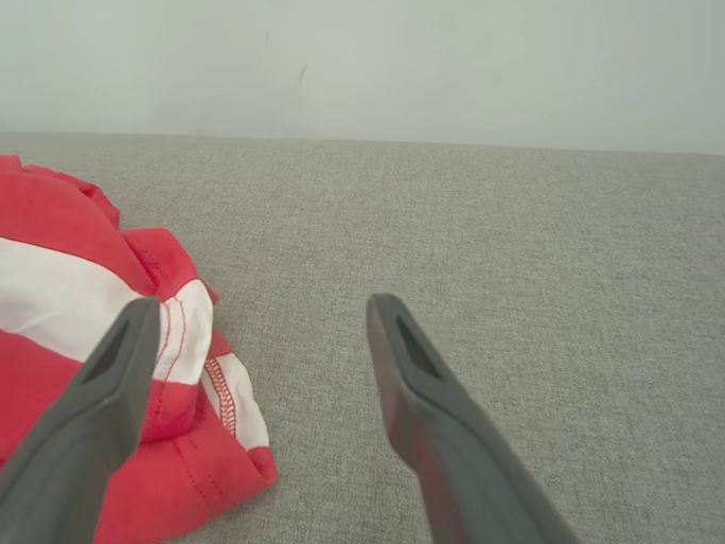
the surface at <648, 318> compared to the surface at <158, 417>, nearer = surface at <158, 417>
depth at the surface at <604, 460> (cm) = 20
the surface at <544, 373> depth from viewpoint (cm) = 23
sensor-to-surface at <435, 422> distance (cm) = 8
